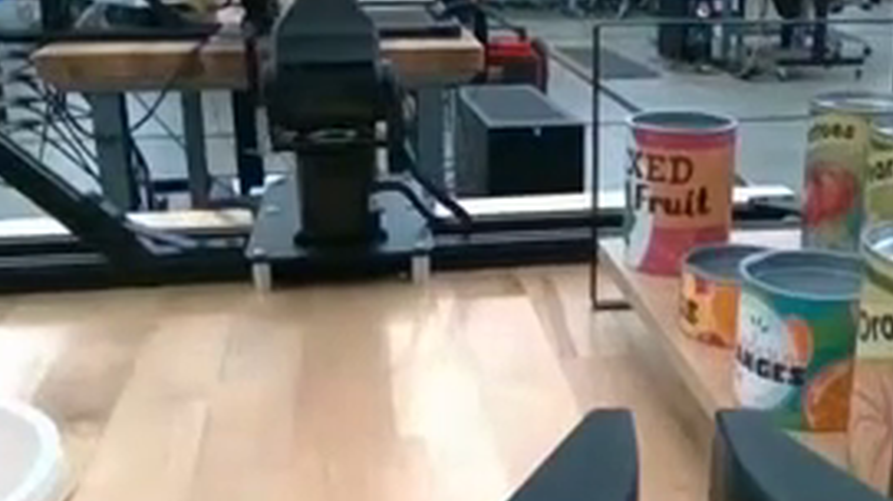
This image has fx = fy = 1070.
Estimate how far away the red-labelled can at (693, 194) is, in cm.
60.8
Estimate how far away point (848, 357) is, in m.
0.42
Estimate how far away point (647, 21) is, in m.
4.44
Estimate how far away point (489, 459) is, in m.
0.51
